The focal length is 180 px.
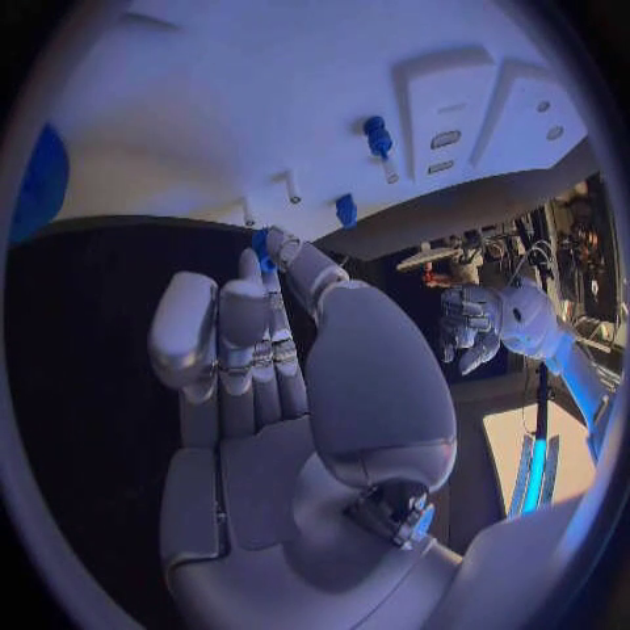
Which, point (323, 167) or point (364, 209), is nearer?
point (323, 167)

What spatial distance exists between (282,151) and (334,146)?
0.03 m

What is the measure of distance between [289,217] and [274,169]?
0.249ft

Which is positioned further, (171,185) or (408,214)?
(408,214)

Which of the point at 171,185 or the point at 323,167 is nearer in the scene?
the point at 171,185

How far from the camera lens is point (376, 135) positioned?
0.262ft

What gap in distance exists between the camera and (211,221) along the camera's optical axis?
5.47 inches

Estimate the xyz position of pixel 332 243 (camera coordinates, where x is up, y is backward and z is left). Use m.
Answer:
(0.106, -0.325, -0.043)

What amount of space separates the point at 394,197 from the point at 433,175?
0.06 meters

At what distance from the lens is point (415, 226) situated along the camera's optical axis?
30.8 cm

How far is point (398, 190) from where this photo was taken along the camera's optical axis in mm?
166

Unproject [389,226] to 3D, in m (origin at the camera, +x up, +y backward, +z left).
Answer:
(0.125, -0.285, -0.142)

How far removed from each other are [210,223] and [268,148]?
8.6 cm

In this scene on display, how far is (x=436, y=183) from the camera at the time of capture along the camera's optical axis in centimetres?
14.3

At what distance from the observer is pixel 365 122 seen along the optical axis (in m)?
0.08

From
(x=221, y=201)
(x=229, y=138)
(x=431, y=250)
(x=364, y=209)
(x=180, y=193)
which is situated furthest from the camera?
(x=431, y=250)

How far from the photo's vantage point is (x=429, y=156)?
98mm

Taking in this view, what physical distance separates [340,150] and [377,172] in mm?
50

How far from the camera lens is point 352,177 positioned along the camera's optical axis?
0.14 metres

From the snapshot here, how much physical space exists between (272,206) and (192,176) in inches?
3.14

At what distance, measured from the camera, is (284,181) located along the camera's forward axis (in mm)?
122

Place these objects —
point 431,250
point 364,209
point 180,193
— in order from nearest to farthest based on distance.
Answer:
point 180,193 < point 364,209 < point 431,250

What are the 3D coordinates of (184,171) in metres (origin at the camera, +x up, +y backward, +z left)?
(0.068, -0.076, 0.075)
